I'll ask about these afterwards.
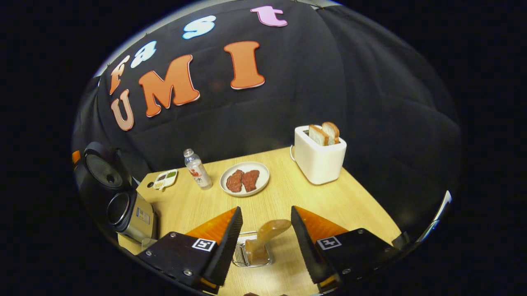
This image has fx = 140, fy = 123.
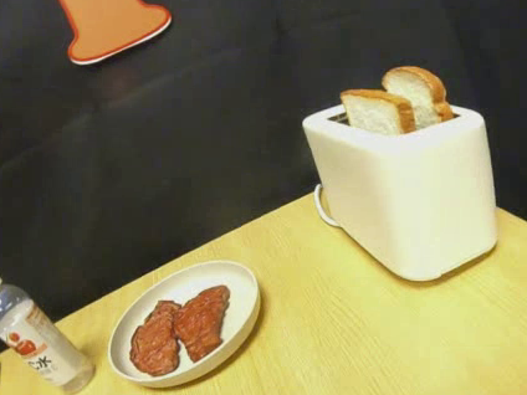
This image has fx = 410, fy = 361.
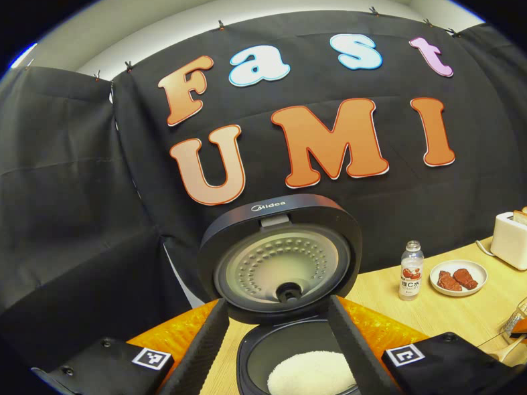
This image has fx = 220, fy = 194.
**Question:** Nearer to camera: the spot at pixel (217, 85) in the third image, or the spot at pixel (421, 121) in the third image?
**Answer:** The spot at pixel (421, 121) in the third image

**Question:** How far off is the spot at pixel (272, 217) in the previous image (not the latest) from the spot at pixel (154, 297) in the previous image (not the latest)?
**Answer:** 0.235 m

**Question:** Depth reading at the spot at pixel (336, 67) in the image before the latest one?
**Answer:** 0.617 m

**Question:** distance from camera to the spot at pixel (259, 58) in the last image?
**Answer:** 0.678 m

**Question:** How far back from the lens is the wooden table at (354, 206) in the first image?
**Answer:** 0.300 m

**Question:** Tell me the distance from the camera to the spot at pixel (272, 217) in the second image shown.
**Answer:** 0.629 m

